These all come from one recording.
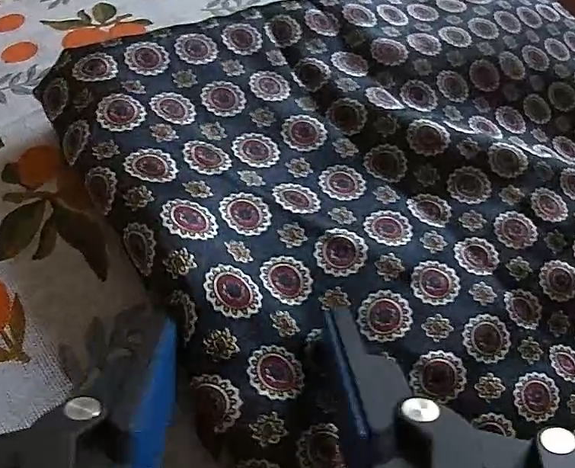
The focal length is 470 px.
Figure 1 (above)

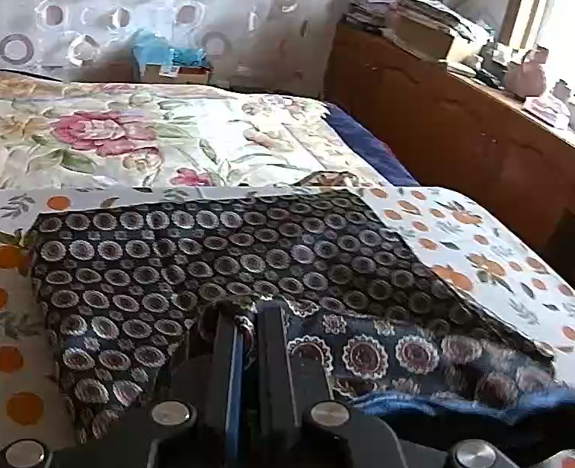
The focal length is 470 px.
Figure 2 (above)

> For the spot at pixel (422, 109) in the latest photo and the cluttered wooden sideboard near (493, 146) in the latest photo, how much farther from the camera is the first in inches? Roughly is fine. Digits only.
11
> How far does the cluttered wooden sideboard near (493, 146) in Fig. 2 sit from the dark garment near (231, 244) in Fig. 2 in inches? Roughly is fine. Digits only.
61
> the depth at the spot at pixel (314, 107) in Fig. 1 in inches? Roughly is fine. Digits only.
7
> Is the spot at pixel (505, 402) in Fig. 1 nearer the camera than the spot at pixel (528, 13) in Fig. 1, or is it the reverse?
spot at pixel (505, 402) in Fig. 1
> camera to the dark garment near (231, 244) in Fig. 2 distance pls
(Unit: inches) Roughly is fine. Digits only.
14
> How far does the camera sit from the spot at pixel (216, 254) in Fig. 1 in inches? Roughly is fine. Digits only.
5
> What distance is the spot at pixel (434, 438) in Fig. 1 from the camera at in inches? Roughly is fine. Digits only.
3
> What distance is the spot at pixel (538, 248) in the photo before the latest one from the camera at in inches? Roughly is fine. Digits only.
6
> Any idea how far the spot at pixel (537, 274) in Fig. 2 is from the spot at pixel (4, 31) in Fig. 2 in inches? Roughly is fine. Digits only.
80
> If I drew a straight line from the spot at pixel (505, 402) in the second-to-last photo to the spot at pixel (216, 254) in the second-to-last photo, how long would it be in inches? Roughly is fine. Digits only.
4
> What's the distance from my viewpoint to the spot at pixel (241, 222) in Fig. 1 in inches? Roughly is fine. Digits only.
5
